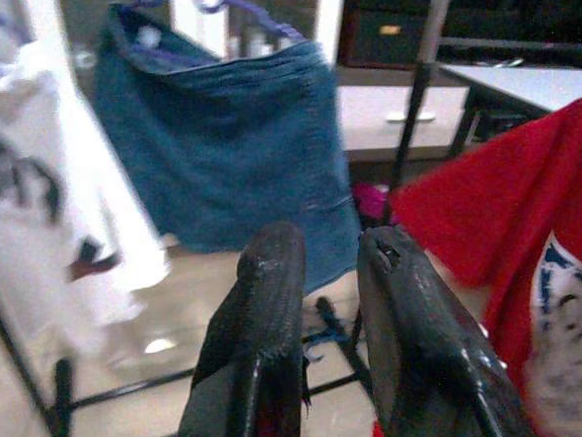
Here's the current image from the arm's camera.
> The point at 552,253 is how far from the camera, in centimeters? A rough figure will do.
38 centimeters
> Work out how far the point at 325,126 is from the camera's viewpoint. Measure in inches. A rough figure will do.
19 inches
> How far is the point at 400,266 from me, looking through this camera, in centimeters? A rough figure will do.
7 centimeters
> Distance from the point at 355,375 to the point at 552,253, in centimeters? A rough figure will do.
66 centimeters
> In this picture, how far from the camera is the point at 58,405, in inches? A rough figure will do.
32 inches
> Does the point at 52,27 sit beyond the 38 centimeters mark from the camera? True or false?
true
